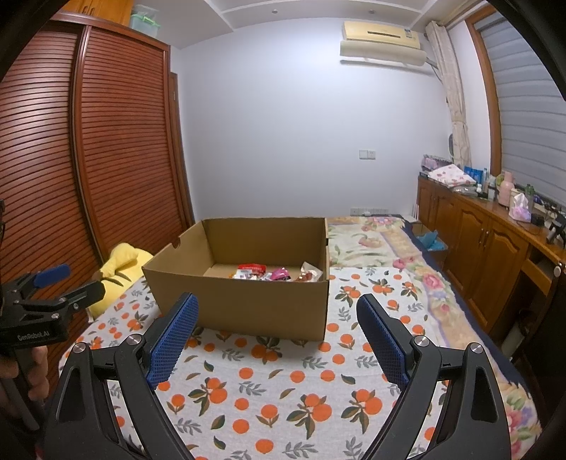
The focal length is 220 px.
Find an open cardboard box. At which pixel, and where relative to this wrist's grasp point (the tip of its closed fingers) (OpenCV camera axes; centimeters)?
(248, 304), offset (-4.3, 6.4, 17.2)

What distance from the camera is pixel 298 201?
2.27m

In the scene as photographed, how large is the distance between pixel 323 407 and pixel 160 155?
139.7cm

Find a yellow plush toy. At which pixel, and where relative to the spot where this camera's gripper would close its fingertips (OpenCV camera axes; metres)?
(120, 269), offset (-0.589, 0.094, 0.531)

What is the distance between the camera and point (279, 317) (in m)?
0.30

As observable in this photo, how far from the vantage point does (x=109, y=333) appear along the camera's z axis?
0.32 m

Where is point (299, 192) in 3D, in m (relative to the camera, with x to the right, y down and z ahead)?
(0.230, -0.439, 2.223)

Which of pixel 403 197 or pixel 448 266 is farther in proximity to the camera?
pixel 403 197

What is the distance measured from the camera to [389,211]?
2.14 meters

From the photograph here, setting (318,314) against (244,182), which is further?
(244,182)

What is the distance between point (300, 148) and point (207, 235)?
176.3 cm

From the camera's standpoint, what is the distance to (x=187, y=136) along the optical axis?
212.9 centimetres

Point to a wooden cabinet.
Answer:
[495, 248]

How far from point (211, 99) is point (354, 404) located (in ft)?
8.26

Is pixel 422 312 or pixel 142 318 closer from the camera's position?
pixel 422 312

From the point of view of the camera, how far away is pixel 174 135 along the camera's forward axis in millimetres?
1236

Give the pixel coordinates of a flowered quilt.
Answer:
[371, 241]

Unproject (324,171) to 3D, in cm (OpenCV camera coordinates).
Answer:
(47.5, -63.9, 209.0)

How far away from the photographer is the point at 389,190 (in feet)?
6.71

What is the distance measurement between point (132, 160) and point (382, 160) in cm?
211.5

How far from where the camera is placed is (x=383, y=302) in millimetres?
375
